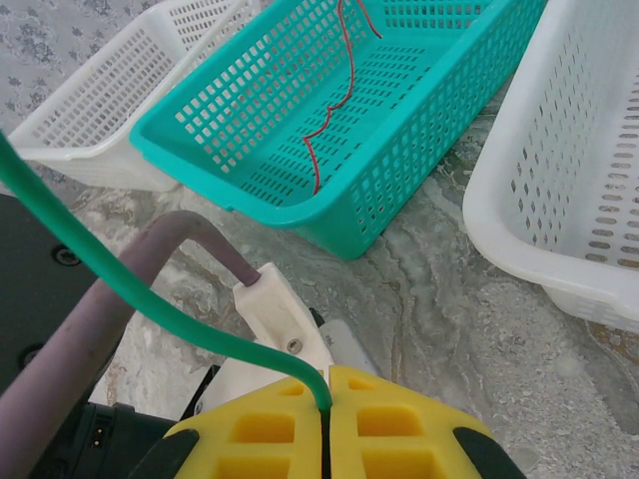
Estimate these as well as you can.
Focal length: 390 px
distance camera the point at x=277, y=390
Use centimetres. About 7.9 centimetres
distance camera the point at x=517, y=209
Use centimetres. About 18.5 centimetres
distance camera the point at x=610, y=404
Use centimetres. About 19.2 centimetres
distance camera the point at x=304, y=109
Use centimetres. About 45.2 centimetres
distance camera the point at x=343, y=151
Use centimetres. About 38.3 centimetres
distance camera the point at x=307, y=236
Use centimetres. About 26.5 centimetres
